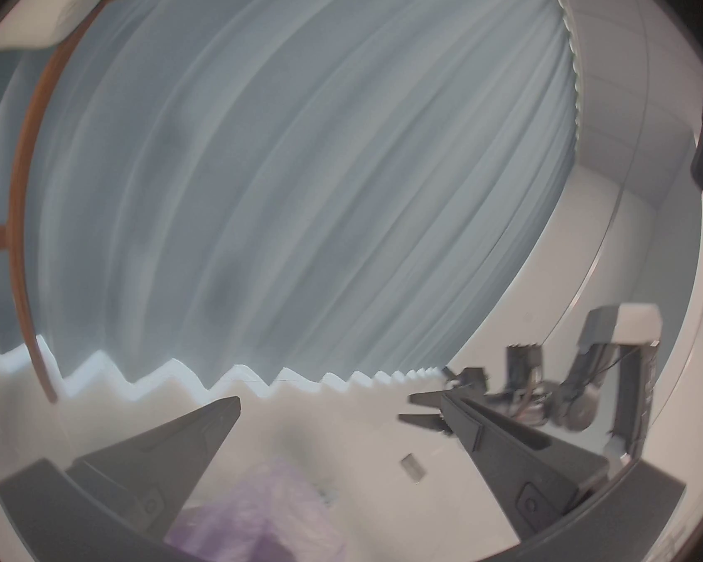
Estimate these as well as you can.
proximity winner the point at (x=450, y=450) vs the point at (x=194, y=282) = point at (x=194, y=282)
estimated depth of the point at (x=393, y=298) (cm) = 76.5
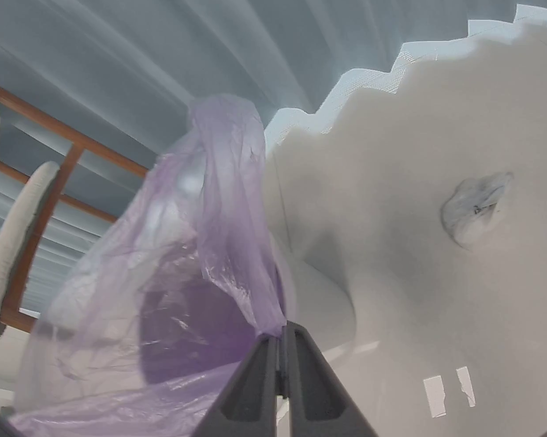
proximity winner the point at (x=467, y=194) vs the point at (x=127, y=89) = point at (x=467, y=194)
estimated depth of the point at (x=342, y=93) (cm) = 52.8
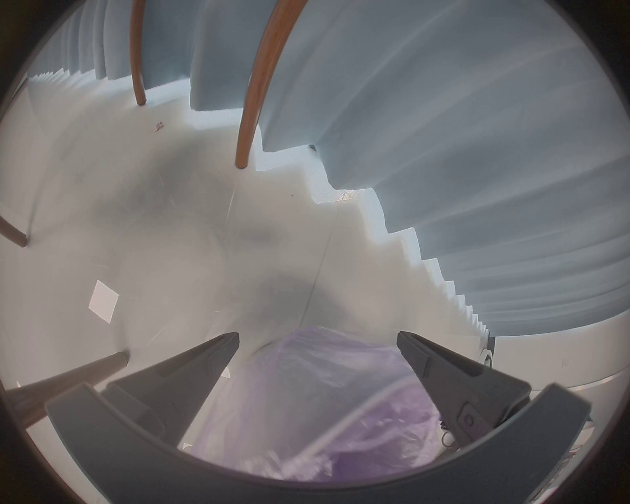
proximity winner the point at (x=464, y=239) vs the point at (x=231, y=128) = point at (x=231, y=128)
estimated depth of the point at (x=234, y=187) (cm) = 30.9
